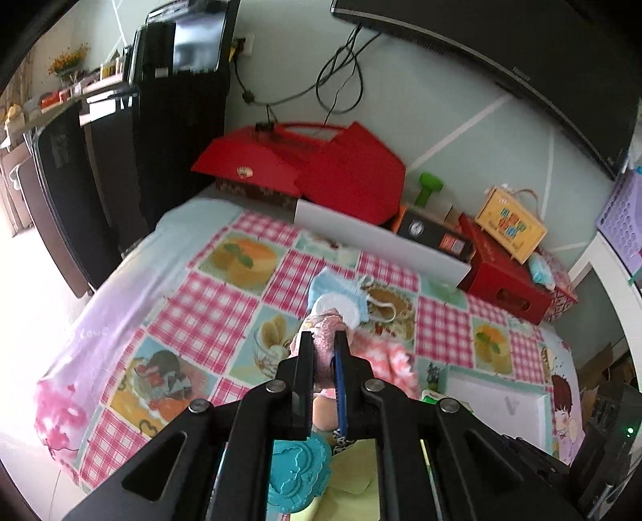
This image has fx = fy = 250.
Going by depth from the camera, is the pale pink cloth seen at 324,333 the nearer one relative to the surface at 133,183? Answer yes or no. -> yes
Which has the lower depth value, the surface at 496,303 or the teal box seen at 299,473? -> Pretty sure it's the teal box seen at 299,473.
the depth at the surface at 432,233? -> Around 47 cm.
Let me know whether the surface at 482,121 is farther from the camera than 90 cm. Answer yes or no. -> no
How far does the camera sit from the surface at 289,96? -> 59 cm, roughly.
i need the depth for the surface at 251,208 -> It's roughly 64 cm from the lens.
